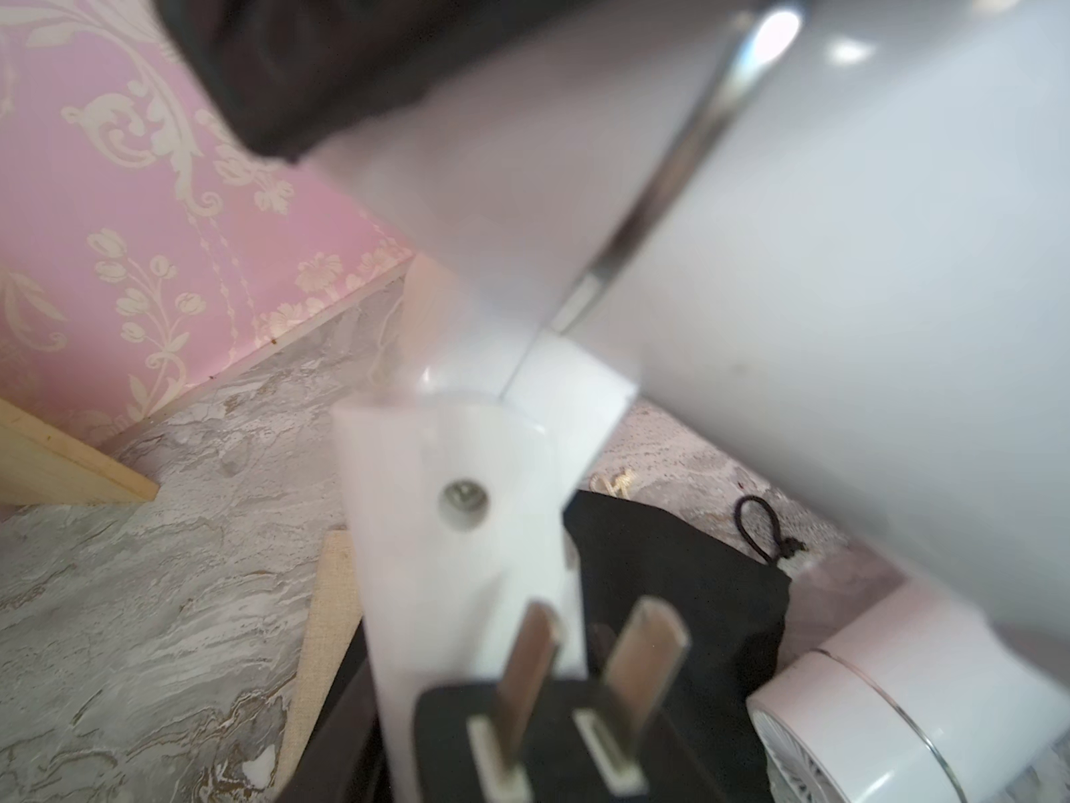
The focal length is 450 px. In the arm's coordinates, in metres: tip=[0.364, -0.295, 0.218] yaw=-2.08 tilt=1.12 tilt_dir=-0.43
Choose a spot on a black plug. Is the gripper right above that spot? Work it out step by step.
Black plug: pixel (554, 729)
Going straight down, the gripper lands at: (556, 715)
Error right in the picture ≈ 0.013 m
Error up in the picture ≈ -0.015 m
Picture right, in the arm's axes = (cos(yaw), sin(yaw)) = (cos(-2.08), sin(-2.08)) = (-0.487, -0.873)
Picture up, in the arm's axes = (-sin(yaw), cos(yaw)) = (0.873, -0.487)
Move = error right * picture right + error up * picture up = 0.013 * (-0.487, -0.873) + (-0.015) * (0.873, -0.487) = (-0.019, -0.004) m
Target = tip + move = (0.364, -0.295) + (-0.019, -0.004) = (0.345, -0.299) m
Distance to move = sqrt((-0.019)^2 + (-0.004)^2) = 0.019 m
Lined up (within 0.02 m)? 0.019 < 0.02, so yes
